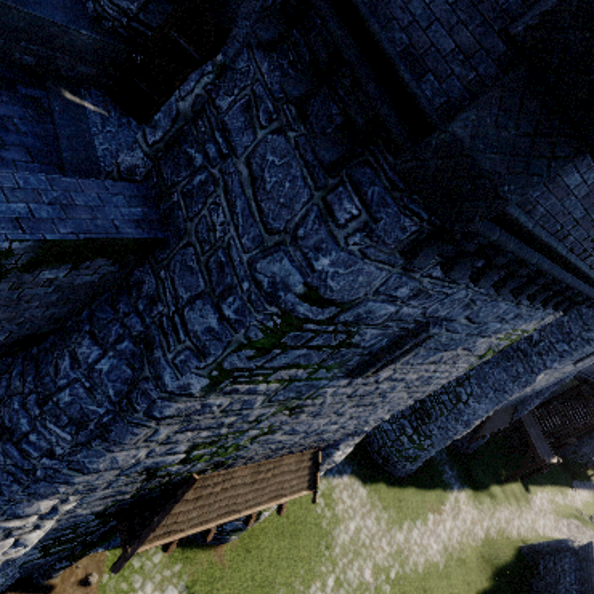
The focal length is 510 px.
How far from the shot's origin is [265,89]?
20.7 feet

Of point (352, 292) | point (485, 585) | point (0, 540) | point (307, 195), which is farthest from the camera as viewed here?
point (485, 585)

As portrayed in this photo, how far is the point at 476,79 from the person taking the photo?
3975 millimetres

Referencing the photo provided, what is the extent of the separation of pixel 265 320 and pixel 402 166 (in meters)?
2.63

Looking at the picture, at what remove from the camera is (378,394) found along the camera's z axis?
11895 millimetres

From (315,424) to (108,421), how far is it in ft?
18.1

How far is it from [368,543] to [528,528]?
16.6 meters

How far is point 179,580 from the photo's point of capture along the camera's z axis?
16352 mm

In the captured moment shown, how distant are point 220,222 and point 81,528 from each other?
8.41 m

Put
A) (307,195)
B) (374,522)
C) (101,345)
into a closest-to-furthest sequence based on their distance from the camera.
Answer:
(307,195), (101,345), (374,522)

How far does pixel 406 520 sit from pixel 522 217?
78.0 ft

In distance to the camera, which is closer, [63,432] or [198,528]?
[63,432]

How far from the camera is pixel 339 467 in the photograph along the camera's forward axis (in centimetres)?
2391

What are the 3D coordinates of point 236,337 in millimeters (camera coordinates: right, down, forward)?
(-666, 468, 6374)

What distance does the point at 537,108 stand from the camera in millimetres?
3697

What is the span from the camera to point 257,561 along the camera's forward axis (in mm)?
18455

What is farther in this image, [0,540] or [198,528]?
[198,528]

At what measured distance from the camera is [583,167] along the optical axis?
14.2 ft

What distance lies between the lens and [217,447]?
10266 mm

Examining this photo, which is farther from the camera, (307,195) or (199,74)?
(199,74)

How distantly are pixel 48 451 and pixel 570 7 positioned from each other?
27.2 feet

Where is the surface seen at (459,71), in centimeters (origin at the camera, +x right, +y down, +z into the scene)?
(139, -192, 408)

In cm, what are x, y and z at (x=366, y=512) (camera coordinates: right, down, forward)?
(330, 961, 2352)
